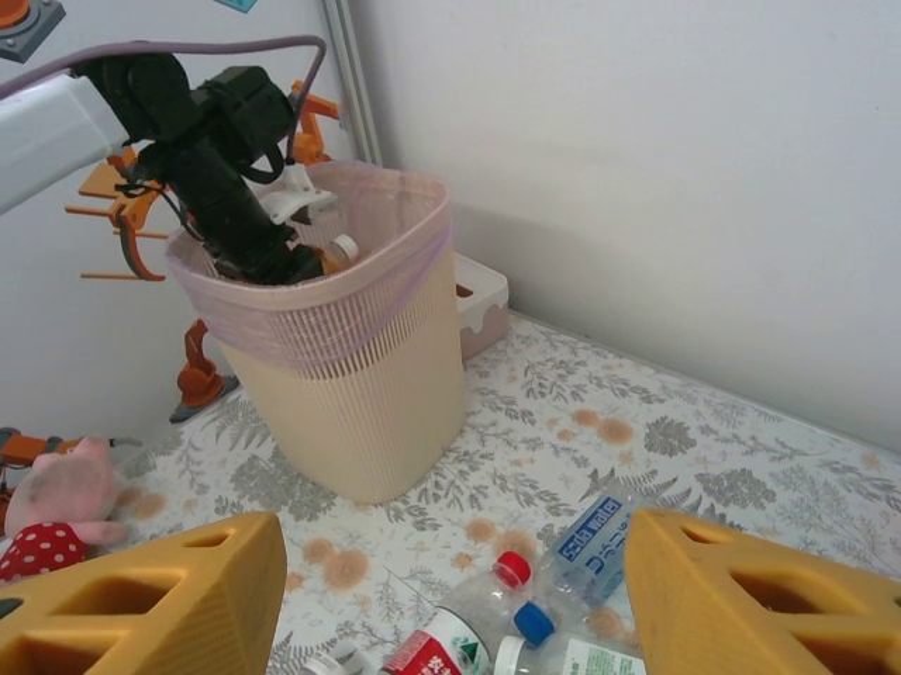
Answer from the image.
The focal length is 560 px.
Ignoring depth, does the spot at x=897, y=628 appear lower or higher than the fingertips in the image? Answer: lower
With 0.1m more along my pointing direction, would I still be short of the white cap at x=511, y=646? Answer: yes
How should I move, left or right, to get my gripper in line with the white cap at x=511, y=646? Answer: right
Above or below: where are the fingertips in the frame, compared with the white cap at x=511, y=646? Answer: above
